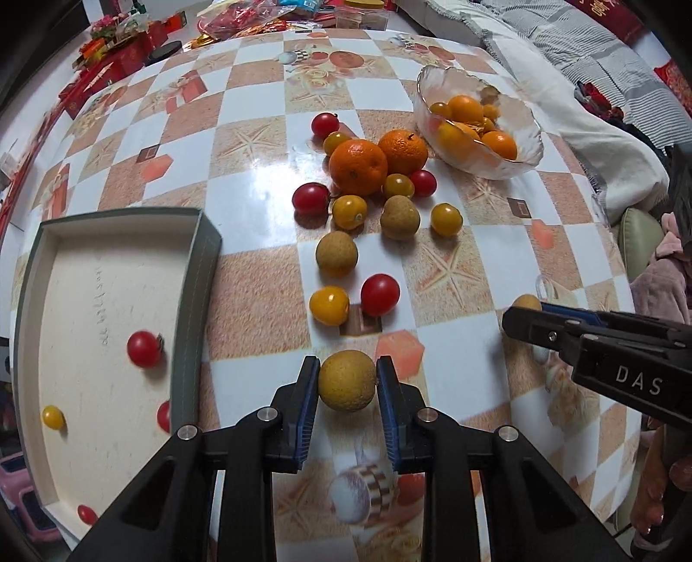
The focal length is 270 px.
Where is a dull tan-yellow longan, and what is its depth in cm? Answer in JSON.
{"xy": [347, 381], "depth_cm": 10.5}
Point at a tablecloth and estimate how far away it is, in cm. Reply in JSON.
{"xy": [260, 143], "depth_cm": 18.3}
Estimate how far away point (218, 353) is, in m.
0.144
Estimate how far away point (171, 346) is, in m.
0.138
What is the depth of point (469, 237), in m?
0.181
